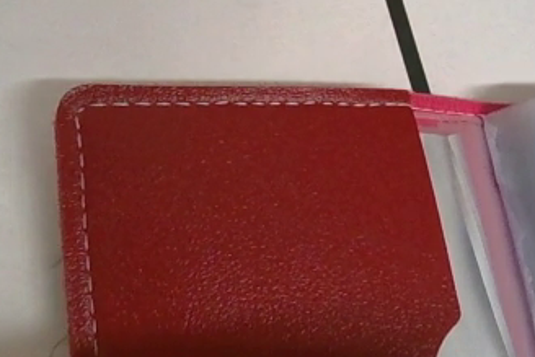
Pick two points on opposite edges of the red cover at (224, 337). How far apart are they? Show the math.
Actual size: about 6.0 cm
Endpoints: (70, 349), (454, 321)
Apparent size = sqrt((454 - 70)^2 + (349 - 321)^2) = 385 px
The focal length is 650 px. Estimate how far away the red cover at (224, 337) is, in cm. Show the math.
Distance from the camera = focal length * actual size / apparent size = 650 * 6.0 / 385 = 10.1 cm
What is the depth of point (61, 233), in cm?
9.4
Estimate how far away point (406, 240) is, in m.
0.110
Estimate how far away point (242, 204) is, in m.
0.102
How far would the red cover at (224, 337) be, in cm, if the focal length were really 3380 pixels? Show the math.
Distance from the camera = focal length * actual size / apparent size = 3380 * 6.0 / 385 = 52.7 cm
